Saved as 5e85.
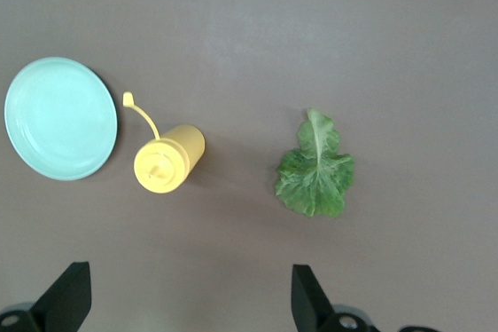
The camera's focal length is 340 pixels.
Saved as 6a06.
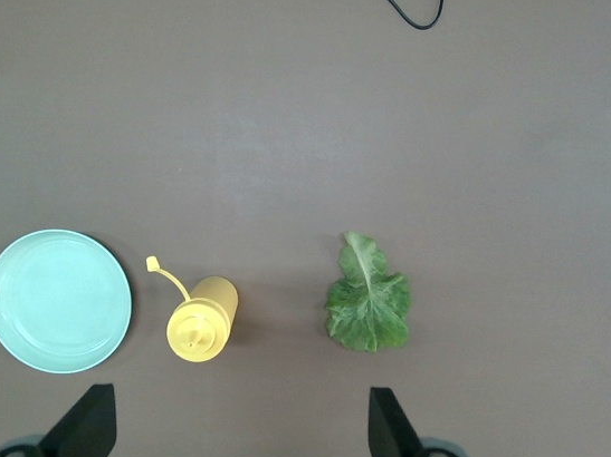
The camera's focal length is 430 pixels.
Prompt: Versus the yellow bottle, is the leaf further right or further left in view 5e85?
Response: Right

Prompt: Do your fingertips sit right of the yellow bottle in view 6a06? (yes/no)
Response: Yes

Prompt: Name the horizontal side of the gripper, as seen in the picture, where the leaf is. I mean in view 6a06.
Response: Right

